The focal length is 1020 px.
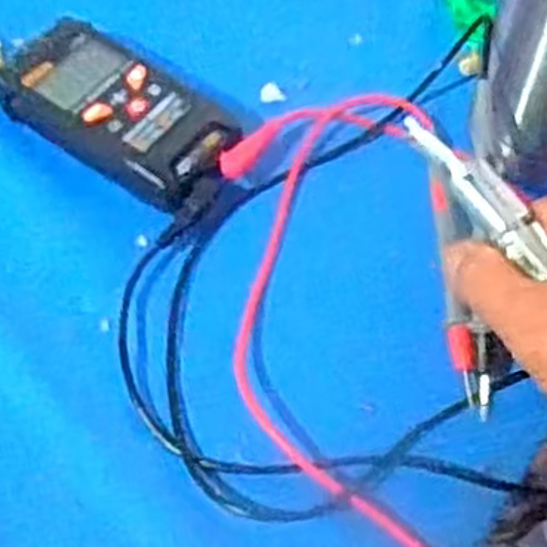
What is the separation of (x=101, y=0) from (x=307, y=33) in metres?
0.111

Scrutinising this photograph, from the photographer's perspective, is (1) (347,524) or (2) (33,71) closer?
(1) (347,524)

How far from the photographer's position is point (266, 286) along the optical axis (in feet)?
1.515

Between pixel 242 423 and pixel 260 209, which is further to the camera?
pixel 260 209

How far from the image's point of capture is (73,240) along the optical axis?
475 mm

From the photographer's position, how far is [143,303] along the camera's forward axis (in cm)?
45.4

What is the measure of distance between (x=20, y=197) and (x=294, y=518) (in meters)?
0.198

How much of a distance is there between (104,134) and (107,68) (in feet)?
0.127

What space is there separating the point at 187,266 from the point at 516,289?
153 millimetres

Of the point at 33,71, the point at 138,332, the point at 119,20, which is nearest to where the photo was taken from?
the point at 138,332

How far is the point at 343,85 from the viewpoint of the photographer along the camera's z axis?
52.1 centimetres

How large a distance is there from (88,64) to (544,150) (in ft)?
0.733

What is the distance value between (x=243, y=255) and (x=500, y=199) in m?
0.123

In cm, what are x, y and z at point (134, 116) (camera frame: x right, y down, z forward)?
(-6.4, -7.3, 48.0)

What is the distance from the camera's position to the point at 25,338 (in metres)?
0.448

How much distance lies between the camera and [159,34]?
0.544 meters

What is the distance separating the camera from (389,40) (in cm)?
54.2

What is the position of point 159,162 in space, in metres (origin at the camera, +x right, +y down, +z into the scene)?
(-0.052, -0.051, 0.470)

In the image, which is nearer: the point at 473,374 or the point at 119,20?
the point at 473,374

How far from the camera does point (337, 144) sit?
498mm

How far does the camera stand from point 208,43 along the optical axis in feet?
1.782

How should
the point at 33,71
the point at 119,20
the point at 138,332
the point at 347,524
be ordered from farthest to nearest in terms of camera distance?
the point at 119,20 > the point at 33,71 > the point at 138,332 > the point at 347,524

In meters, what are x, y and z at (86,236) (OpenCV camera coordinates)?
(-0.085, -0.017, 0.476)
